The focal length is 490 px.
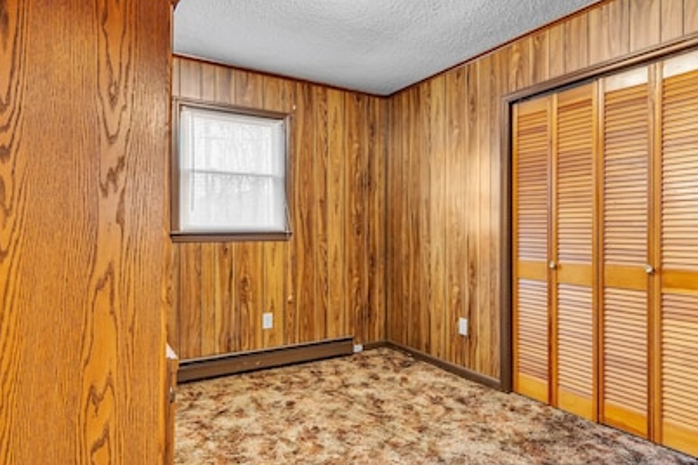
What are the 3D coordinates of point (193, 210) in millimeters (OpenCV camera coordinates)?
(-1193, -168, 3814)

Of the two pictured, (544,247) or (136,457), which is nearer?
(136,457)

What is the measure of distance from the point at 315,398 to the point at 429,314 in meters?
1.31

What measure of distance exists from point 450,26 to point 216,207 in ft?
7.19

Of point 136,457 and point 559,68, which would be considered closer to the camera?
point 136,457

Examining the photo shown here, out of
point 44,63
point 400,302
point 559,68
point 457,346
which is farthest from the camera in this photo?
point 400,302

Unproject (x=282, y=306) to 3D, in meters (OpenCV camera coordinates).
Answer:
(-0.56, 0.62, 4.16)

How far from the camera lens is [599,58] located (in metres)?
2.74

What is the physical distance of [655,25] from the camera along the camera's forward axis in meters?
2.47

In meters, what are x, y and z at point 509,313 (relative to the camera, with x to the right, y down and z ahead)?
(1.13, 0.56, 3.37)

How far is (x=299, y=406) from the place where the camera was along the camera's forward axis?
315cm

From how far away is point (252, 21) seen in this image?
3064 mm

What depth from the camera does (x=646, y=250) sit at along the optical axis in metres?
2.53

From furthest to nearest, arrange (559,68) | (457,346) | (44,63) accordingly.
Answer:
1. (457,346)
2. (559,68)
3. (44,63)

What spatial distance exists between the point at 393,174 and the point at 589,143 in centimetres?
203

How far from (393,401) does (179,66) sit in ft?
9.45

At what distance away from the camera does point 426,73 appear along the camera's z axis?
160 inches

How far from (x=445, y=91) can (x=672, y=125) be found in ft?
6.15

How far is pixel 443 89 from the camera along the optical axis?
3994mm

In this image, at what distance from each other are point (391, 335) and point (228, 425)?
6.85ft

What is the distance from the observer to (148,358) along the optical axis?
122 cm

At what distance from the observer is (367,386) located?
355 centimetres

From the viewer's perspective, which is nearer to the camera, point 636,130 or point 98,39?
point 98,39
